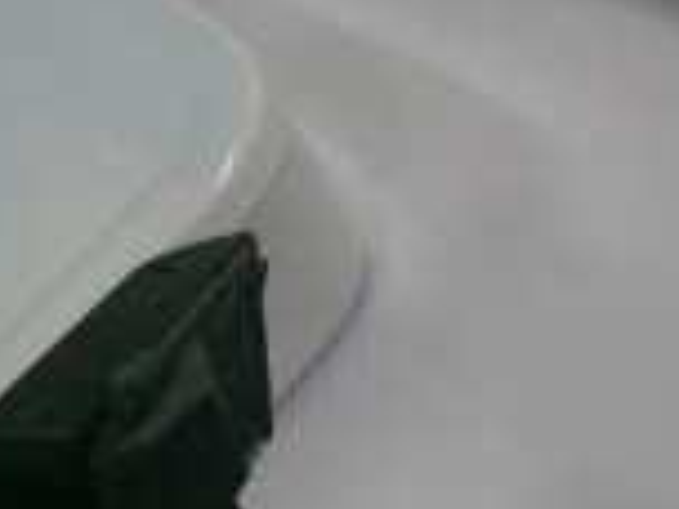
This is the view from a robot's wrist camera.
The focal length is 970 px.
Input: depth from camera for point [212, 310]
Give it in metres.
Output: Its depth is about 0.088m.
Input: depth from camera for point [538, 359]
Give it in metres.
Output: Its depth is about 0.199m.
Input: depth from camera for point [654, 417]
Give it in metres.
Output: Its depth is about 0.183m.
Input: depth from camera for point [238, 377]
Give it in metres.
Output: Its depth is about 0.092m.
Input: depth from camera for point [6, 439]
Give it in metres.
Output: Its depth is about 0.071m.
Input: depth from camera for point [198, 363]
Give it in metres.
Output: Its depth is about 0.084m.
